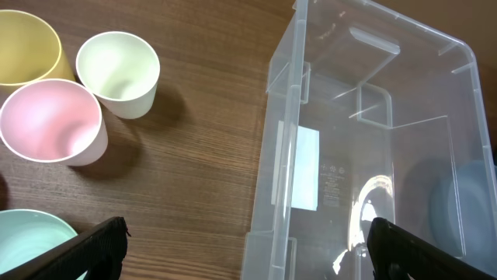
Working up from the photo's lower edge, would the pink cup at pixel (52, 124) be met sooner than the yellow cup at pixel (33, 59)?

yes

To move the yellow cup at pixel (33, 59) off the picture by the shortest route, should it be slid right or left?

left

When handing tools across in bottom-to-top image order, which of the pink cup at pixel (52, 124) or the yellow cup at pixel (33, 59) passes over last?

the yellow cup

